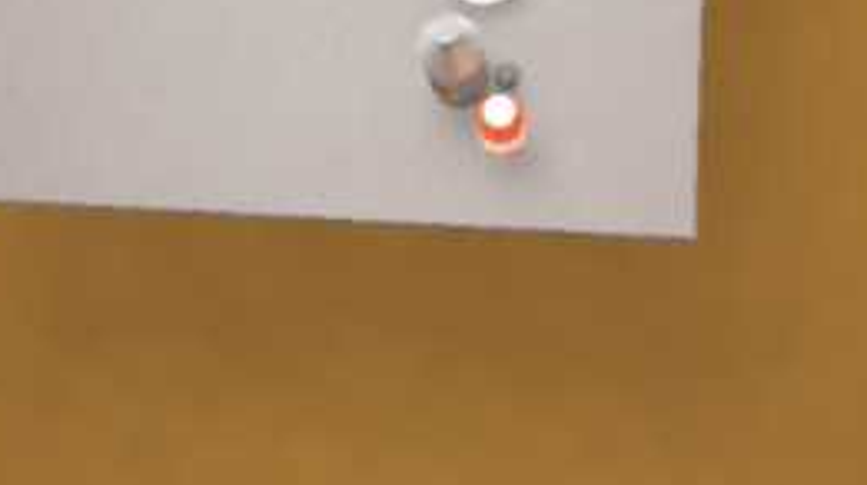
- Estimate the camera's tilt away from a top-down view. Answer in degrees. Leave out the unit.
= 9
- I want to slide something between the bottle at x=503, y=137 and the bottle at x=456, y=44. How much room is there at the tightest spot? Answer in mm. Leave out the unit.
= 25
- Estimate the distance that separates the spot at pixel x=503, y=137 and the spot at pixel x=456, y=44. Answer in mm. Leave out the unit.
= 116
